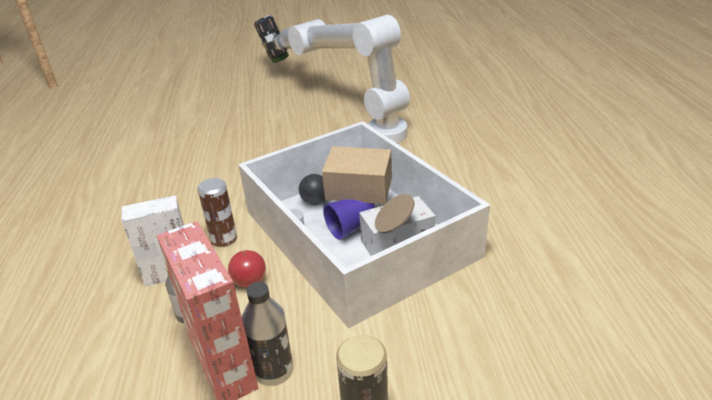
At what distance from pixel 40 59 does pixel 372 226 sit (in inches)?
52.64

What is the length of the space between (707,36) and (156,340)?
1.957 metres

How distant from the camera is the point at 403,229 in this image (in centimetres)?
103.2

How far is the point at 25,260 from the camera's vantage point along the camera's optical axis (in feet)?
3.649

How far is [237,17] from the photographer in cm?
234.2

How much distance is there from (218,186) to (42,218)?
46.4cm

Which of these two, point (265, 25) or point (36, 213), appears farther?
point (265, 25)

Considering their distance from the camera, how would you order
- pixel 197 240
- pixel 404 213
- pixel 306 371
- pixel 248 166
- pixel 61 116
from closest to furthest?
pixel 197 240, pixel 306 371, pixel 404 213, pixel 248 166, pixel 61 116

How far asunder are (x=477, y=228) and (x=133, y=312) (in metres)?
0.616

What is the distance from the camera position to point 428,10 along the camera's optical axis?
228.7cm

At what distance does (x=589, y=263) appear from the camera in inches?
40.47

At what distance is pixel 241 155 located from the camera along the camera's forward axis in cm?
140.9

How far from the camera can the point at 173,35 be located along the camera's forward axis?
219.1cm

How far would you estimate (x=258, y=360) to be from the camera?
2.668ft

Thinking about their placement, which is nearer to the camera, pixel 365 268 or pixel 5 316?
pixel 365 268

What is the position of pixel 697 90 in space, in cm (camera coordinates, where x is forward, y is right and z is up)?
(158.2, 95.1, 30.7)

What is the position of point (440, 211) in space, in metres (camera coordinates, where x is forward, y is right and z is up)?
(1.108, 0.165, -0.022)
